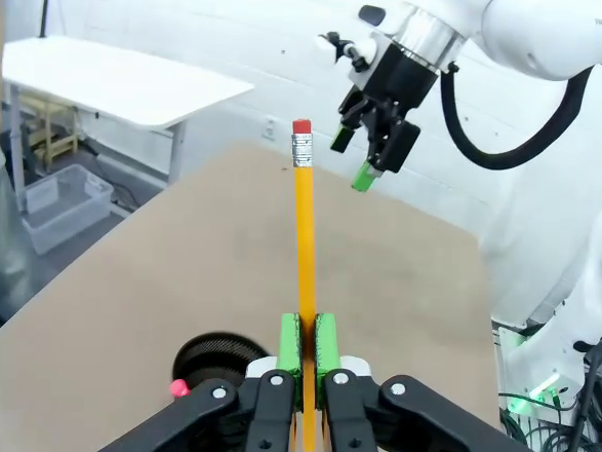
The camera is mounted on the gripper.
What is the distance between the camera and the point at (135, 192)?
204.8 centimetres.
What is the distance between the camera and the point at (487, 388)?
43.4 centimetres.
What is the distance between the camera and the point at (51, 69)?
97.6 centimetres.
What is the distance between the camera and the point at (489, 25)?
31.3 centimetres.
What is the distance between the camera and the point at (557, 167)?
140.3 centimetres.
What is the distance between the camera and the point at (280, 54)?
164.8 centimetres.
